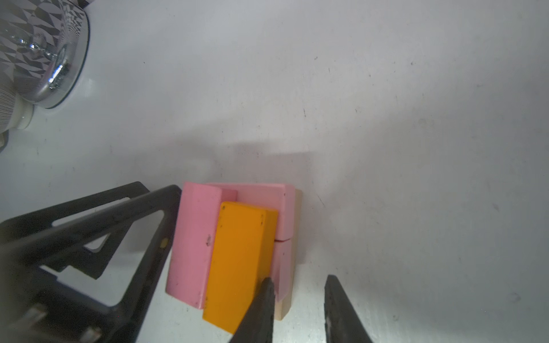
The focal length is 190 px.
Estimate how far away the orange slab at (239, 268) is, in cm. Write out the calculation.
Actual size ~ 3.0 cm
Edges: (210, 264), (269, 273)
Size in the image = sqrt((269 - 210)**2 + (273 - 264)**2) = 60 px
Depth = focal length * actual size / size in the image = 190 * 3.0 / 60 = 9.5 cm
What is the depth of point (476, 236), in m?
0.095
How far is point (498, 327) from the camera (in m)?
0.089
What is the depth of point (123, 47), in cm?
22.5
